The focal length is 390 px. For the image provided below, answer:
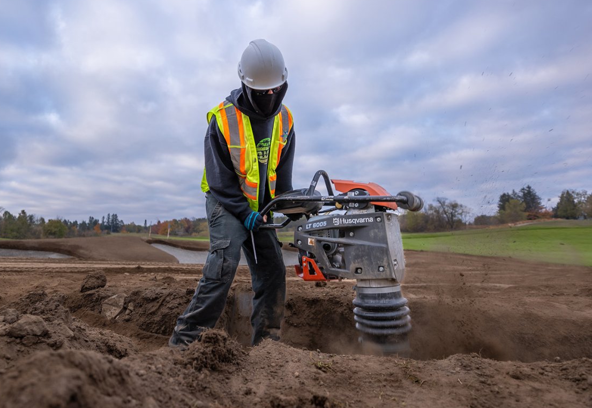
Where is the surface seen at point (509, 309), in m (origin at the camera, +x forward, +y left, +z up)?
(4.43, -2.40, -1.19)

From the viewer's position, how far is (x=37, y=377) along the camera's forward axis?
43.0 inches

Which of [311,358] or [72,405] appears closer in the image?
[72,405]

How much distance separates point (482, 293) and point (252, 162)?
464 centimetres

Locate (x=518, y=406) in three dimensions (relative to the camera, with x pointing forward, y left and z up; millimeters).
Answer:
(1859, -1045, -952)

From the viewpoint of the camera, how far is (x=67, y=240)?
18.2 meters

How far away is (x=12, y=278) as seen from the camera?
24.2 feet

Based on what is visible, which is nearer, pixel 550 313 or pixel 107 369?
pixel 107 369

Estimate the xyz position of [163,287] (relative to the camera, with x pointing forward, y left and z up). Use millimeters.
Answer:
(5169, 1757, -1113)

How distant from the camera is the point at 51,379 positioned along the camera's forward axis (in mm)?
1077

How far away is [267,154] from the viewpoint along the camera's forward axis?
12.2ft

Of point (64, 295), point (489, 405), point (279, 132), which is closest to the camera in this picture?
point (489, 405)

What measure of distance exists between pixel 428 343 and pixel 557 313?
56.1 inches

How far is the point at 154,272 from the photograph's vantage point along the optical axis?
9598mm

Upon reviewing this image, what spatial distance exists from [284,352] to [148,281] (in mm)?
5174

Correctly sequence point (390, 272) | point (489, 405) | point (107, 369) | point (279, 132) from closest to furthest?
1. point (107, 369)
2. point (489, 405)
3. point (390, 272)
4. point (279, 132)

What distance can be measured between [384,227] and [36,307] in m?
2.91

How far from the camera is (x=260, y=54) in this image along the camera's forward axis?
137 inches

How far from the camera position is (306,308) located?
5138 millimetres

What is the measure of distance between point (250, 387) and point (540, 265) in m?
10.7

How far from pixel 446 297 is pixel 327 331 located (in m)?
1.77

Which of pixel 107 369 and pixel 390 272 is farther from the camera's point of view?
pixel 390 272

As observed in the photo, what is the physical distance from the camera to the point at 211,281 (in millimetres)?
3274
